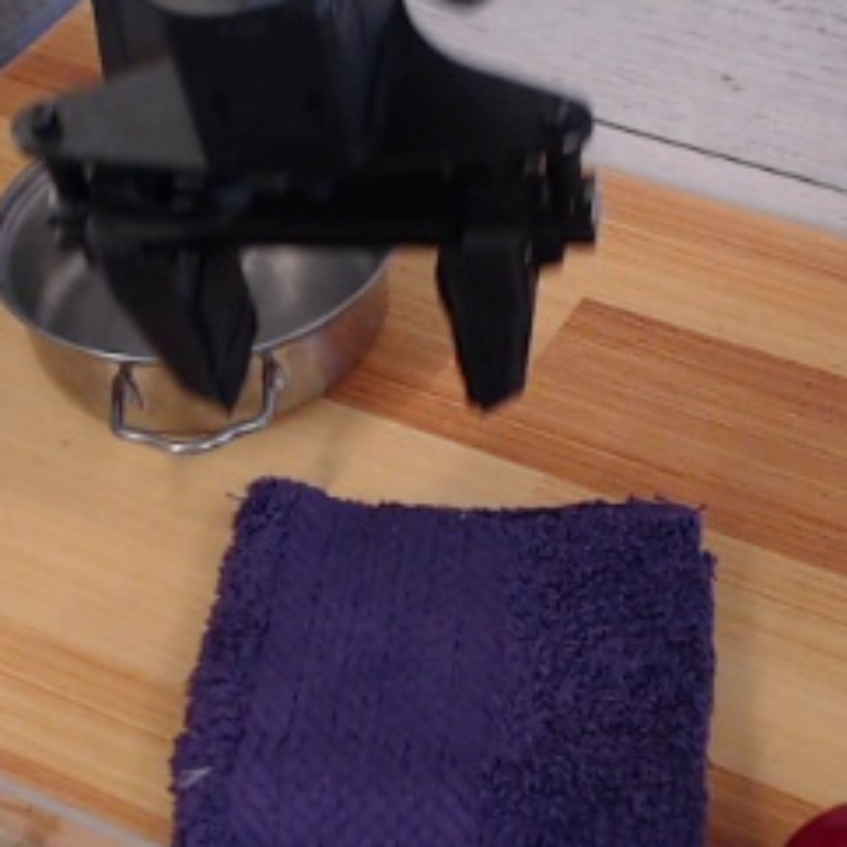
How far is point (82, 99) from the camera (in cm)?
37.7
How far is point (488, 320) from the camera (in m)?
0.385
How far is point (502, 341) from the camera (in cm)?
39.1
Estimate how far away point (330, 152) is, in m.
0.358
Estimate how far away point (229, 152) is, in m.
0.361
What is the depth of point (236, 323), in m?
0.423
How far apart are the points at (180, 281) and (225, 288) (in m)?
0.028
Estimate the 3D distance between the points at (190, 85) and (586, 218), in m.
0.073
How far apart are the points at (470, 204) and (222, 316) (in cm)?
6.7
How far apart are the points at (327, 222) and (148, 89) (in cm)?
3.9
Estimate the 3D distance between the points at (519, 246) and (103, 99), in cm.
7.9
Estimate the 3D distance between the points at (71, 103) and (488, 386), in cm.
9.2
